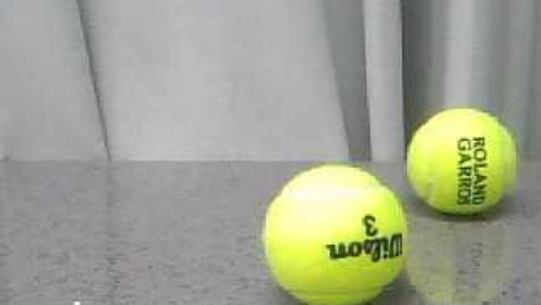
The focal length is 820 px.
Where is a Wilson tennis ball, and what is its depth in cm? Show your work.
Position in the image: (332, 223)
Edge pixels: (263, 237), (406, 237)
Apparent size = 406 - 263 = 143 px
Actual size ≈ 6.6 cm
Distance from the camera = focal length · actual size / apparent size = 820 · 6.6 / 143 = 37.8 cm
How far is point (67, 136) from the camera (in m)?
0.67
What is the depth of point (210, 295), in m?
0.41
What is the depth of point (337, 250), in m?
0.36
